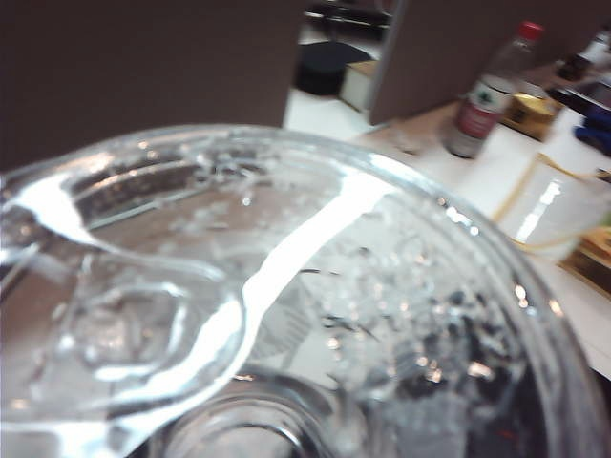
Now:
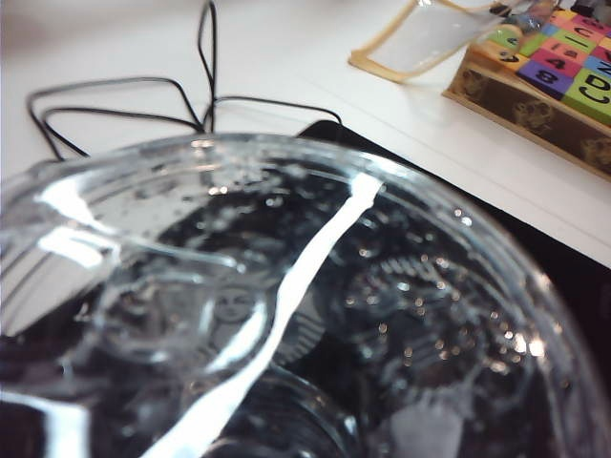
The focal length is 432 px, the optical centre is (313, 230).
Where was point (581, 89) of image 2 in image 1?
out of view
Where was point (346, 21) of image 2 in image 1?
[476, 188]
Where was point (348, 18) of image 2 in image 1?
[478, 184]
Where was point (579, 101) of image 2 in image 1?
out of view
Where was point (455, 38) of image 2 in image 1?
[565, 205]
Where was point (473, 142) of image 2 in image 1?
[581, 311]
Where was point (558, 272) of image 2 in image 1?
out of view
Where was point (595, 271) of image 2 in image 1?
out of view
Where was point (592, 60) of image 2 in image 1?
out of view
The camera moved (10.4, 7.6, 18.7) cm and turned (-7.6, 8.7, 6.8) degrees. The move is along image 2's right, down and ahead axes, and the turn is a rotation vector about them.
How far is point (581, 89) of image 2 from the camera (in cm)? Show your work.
Match in image 1: out of view, so can't triangulate
Depth: about 43.0 cm
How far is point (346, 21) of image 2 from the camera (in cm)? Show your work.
Match in image 1: (476, 188)
Lens distortion: small
Corrected for the turn = (476, 188) rotated by (7.6, -8.7, -6.8) degrees = (398, 117)
Parallax in y = 117 - 21 = 96 px
Pixels from centre = 117 - 230 = -113 px
Depth = (focal length * move down - pixels from centre * move ahead) / parallax = (432 * 7.6 - (-113) * 18.7) / 96 = (3283.2 - (-2113.1)) / 96 = 5396.3 / 96 = 56.2 cm
